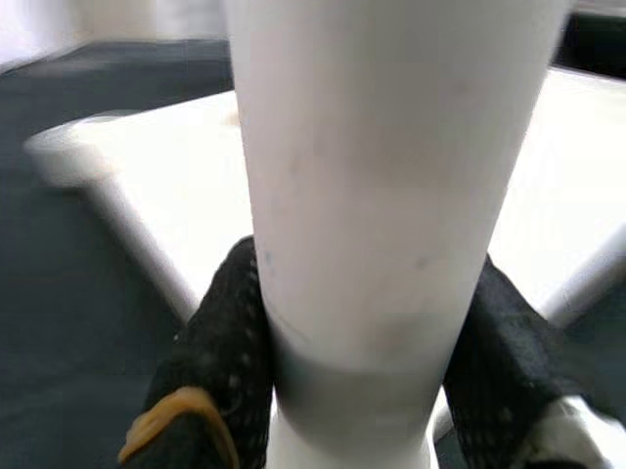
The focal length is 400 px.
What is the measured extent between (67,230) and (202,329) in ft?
0.723

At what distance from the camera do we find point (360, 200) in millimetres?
49

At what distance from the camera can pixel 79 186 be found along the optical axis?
0.927ft

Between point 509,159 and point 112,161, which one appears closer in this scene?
point 509,159

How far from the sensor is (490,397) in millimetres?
60

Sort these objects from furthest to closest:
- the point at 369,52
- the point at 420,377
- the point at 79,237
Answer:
the point at 79,237
the point at 420,377
the point at 369,52

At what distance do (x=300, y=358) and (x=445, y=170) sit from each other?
3.7cm

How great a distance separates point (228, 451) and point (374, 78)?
0.174 ft

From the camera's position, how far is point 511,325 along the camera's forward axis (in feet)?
0.194

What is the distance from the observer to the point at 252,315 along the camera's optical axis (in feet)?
0.212

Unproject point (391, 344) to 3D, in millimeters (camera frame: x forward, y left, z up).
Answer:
(58, -11, -17)

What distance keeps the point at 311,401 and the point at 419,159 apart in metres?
0.046

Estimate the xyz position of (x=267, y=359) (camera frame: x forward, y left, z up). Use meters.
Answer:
(0.067, 0.008, -0.022)

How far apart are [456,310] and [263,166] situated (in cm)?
3.5

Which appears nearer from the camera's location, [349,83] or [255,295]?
[349,83]

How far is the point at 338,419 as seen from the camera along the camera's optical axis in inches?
2.75

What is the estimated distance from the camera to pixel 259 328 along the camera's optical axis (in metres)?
0.065

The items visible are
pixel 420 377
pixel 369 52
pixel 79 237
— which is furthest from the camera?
pixel 79 237

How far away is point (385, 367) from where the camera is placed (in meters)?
0.061

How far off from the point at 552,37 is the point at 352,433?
69mm

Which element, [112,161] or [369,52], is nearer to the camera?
[369,52]

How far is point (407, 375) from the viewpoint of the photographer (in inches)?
2.47

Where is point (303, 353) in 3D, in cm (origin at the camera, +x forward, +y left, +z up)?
(6.2, 0.2, -2.0)
